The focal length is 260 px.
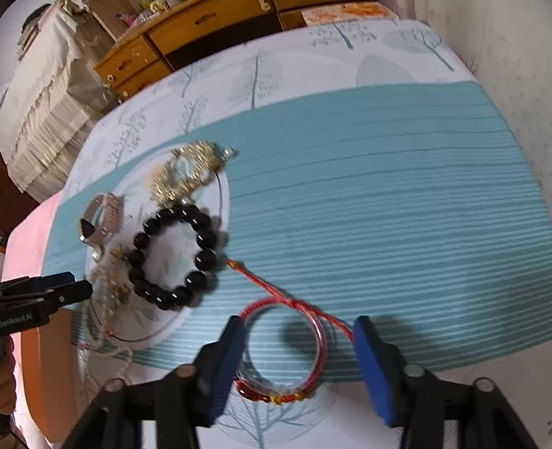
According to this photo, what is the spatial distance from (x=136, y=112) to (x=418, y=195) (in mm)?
429

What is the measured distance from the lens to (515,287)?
98mm

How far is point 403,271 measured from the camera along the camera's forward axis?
0.425ft

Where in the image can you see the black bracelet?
[173, 256]

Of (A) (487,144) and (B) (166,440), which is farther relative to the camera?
(A) (487,144)

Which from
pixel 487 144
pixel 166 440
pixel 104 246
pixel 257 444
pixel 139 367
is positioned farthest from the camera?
pixel 104 246

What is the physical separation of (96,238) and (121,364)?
137 mm

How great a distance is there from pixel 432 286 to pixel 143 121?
404mm

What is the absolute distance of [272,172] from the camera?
19.0 centimetres

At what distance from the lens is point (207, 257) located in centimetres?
16.6

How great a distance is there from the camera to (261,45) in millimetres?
307

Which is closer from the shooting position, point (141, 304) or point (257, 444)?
point (257, 444)

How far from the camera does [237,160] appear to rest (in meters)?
0.210

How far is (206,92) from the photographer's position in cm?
28.7

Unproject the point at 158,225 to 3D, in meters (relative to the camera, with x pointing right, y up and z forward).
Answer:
(-0.102, 0.002, 0.205)

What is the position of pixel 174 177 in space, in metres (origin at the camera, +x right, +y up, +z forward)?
(-0.098, 0.046, 0.229)

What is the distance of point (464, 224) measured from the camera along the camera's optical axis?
0.126 metres

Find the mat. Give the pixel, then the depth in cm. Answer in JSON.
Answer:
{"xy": [198, 322], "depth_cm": 16.0}

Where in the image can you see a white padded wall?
[548, 135]

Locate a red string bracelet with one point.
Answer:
(286, 343)

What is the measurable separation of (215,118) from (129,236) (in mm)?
148
